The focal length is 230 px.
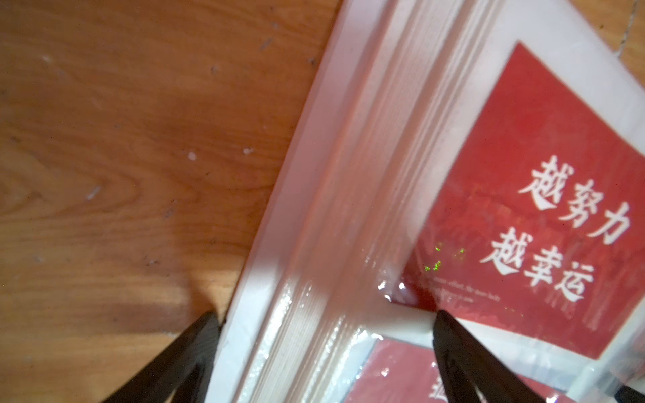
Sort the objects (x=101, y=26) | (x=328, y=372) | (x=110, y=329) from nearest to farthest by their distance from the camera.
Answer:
(x=101, y=26) < (x=110, y=329) < (x=328, y=372)

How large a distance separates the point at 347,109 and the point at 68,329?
0.127 metres

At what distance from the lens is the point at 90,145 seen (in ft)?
0.226

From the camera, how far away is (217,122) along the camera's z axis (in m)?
0.075

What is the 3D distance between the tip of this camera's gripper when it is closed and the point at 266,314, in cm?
2.6

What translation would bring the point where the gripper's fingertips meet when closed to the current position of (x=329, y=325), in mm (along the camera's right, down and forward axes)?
(3, 7, 12)

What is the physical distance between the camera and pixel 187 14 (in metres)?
0.066

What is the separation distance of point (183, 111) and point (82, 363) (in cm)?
9.8

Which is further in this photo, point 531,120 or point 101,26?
point 531,120

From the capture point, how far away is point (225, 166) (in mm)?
79

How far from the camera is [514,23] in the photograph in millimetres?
79

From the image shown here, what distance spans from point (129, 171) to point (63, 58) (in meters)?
0.031

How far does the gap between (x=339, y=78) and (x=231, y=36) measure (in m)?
0.036

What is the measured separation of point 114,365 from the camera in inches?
3.50

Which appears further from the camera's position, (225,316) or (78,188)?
(225,316)

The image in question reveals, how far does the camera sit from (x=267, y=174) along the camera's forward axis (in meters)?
0.083

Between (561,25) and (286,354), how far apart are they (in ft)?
0.541

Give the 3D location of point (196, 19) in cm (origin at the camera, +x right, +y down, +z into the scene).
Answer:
(-3.8, -4.9, 6.6)

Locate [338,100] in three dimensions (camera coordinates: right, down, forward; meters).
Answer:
(0.006, -0.033, 0.083)

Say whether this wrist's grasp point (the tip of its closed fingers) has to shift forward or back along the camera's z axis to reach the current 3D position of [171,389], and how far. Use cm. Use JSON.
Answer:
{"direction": "back", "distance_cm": 2.7}

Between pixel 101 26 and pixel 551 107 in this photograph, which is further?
pixel 551 107

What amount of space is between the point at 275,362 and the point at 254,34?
0.409ft

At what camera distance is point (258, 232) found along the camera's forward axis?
0.088 m

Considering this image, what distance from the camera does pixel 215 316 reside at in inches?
3.67

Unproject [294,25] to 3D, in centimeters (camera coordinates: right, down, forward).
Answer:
(-0.9, -5.2, 7.2)

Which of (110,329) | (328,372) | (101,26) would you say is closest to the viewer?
(101,26)

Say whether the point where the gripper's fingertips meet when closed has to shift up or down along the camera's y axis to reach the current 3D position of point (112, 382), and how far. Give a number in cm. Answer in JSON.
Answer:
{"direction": "down", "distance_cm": 2.0}
